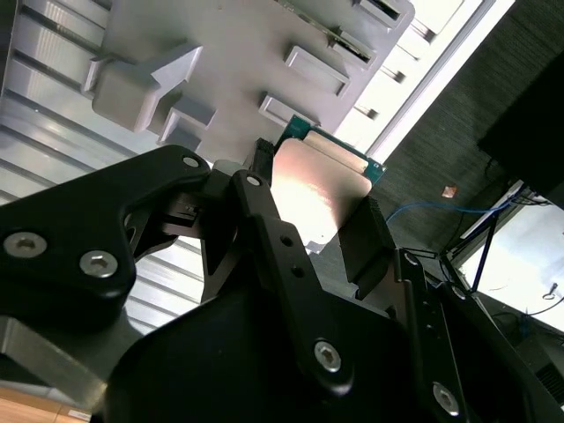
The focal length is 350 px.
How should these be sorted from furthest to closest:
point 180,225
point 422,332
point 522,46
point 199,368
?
point 522,46 → point 180,225 → point 422,332 → point 199,368

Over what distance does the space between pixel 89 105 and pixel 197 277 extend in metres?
0.233

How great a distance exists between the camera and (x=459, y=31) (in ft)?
0.973

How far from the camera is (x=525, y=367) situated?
0.298ft

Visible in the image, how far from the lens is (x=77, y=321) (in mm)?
61

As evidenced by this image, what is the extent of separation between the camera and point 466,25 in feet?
0.965

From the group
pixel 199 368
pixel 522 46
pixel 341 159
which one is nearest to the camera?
pixel 199 368

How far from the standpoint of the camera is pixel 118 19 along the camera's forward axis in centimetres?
28.7

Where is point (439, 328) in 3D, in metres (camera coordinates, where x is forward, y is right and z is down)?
(0.087, 0.040, 0.030)

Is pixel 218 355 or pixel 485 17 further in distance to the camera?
pixel 485 17

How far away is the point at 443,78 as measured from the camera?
0.316 meters

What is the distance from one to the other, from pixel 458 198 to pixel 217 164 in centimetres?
141.0

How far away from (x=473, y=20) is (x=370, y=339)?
31.7 centimetres

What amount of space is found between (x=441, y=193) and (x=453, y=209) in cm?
9.3

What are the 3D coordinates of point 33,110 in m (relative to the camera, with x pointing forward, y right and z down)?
(0.332, -0.239, -0.095)

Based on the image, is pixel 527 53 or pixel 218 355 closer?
pixel 218 355

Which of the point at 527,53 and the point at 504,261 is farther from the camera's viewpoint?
the point at 504,261

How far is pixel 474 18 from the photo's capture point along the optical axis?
29.0 centimetres

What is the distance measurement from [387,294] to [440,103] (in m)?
1.216

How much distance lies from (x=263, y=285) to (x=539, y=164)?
1.145 meters

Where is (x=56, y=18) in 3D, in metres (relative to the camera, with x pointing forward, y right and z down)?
(0.292, -0.190, -0.162)

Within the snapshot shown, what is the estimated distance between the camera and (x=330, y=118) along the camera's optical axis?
32.8 cm

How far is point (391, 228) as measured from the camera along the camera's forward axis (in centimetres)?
142.3
